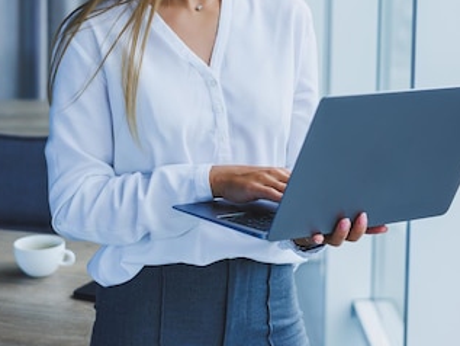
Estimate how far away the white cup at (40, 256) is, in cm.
190.3
